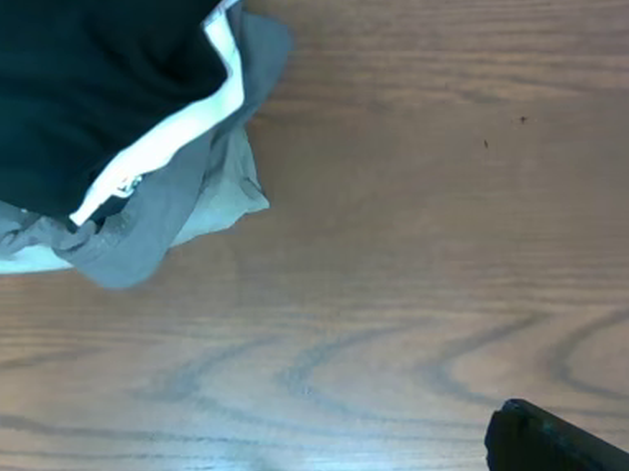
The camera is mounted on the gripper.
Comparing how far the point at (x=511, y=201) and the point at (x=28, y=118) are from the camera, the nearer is the point at (x=28, y=118).
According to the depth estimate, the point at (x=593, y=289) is 18.1 inches from the camera.
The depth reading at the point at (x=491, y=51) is 19.1 inches.
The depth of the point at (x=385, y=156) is 18.3 inches.
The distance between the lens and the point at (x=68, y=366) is 16.3 inches.
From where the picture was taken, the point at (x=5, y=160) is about 11.0 inches away.
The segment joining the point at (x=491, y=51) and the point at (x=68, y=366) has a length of 17.7 inches.
